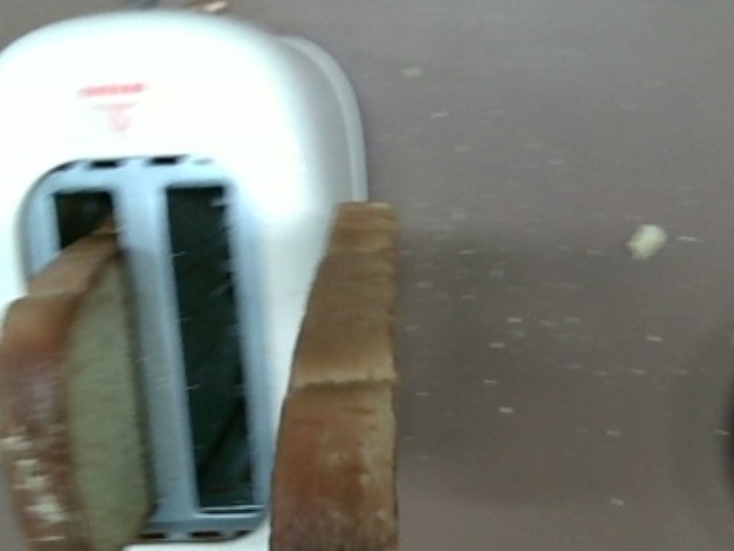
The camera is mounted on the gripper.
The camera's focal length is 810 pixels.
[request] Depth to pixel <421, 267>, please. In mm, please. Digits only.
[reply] 452
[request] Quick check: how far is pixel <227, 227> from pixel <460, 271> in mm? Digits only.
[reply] 183
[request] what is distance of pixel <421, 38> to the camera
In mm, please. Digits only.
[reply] 427
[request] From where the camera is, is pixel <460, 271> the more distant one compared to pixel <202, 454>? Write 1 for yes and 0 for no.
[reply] 1
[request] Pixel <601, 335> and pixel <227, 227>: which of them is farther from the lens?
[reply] pixel <601, 335>
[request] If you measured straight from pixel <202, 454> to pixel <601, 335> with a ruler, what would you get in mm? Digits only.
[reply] 243
